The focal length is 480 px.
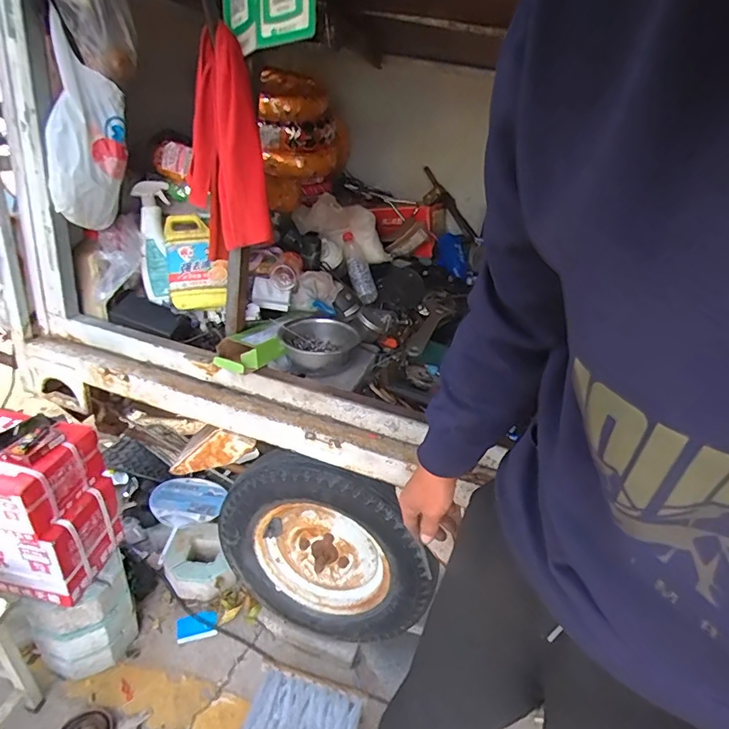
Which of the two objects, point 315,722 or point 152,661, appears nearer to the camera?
point 315,722

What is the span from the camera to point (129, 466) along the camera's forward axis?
5.306 ft

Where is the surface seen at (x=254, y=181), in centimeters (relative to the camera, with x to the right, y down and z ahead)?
(-20.4, -33.8, 88.7)

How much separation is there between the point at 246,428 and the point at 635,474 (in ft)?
2.87

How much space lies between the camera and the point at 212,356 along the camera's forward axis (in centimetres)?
101.5

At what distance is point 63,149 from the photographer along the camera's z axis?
3.107 feet

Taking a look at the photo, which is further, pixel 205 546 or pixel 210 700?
pixel 205 546

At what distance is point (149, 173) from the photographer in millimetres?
1126

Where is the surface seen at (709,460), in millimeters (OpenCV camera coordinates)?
(135, 38, 188)

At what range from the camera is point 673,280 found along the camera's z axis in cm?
17.5

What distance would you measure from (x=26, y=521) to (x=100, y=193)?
0.65 m

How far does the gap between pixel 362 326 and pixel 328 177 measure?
0.61 m

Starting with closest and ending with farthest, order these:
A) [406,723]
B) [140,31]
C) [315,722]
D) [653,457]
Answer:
[653,457] < [406,723] < [315,722] < [140,31]

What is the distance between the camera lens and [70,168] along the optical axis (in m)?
0.93

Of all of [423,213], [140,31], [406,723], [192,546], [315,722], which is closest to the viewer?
[406,723]

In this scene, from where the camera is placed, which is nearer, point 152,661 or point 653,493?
point 653,493

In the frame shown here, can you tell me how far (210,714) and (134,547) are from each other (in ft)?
1.63

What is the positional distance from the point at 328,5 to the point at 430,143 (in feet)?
2.40

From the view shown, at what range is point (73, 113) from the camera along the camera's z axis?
3.086 ft

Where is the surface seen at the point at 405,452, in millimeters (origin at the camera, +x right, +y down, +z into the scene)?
(79, 170, 929)

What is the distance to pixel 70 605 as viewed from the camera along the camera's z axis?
3.289 feet

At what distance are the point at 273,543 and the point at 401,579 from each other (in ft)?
1.05

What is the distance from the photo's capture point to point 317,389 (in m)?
0.98
